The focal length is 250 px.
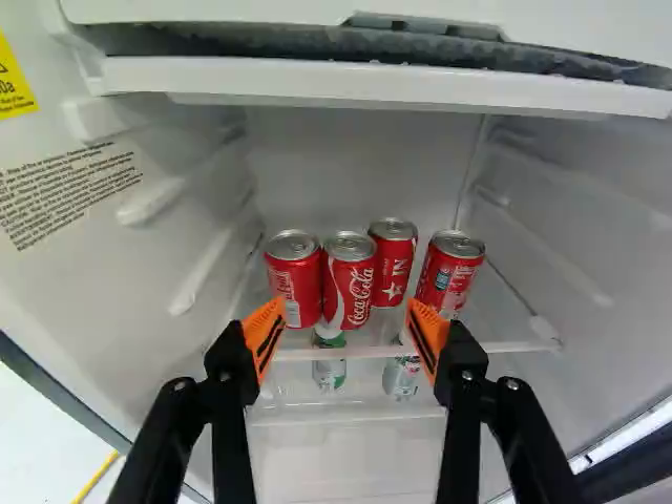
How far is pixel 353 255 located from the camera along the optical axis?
0.826ft

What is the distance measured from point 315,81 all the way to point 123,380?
0.697 ft

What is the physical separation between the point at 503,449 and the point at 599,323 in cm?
22.8

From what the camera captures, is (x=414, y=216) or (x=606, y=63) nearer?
(x=606, y=63)

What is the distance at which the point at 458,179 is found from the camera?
0.44 meters

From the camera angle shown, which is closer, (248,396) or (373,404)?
(248,396)

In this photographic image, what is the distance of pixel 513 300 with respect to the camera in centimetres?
34.9

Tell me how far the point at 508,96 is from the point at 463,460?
181mm

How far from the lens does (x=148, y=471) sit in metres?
0.08

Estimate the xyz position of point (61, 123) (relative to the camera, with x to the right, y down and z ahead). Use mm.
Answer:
(-136, -67, 114)

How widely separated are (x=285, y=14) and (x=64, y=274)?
0.16 metres

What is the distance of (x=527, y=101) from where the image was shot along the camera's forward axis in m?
0.14

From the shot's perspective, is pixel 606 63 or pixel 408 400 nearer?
pixel 606 63

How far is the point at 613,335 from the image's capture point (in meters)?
0.23

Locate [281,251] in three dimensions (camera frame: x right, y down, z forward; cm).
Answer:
(-6.5, -1.1, 25.4)

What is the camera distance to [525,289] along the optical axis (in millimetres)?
338

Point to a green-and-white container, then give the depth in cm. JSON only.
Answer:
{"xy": [329, 366], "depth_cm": 38.8}

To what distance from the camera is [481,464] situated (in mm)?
442
